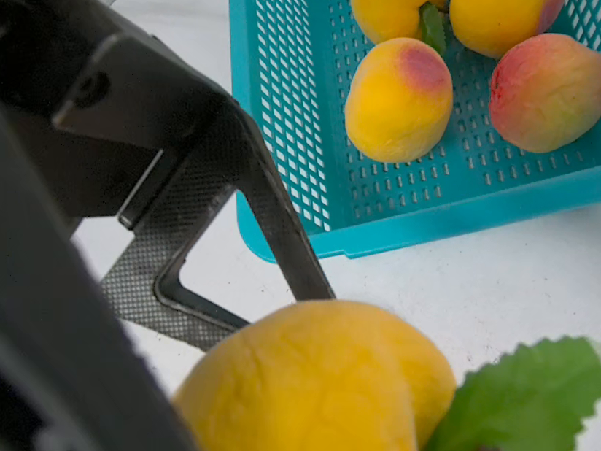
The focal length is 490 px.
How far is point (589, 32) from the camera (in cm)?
34.1
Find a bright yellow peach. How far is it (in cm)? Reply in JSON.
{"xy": [402, 85], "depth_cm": 31.9}
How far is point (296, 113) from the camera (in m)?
0.369
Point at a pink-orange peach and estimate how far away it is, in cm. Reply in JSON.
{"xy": [553, 79], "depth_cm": 29.0}
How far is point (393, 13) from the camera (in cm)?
36.0
